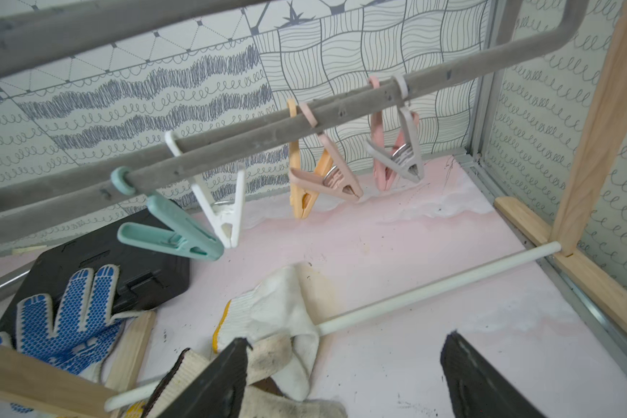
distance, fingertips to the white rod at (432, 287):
0.258 meters
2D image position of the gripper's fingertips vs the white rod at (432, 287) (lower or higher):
lower
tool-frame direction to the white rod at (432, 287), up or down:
down
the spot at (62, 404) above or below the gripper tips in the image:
below
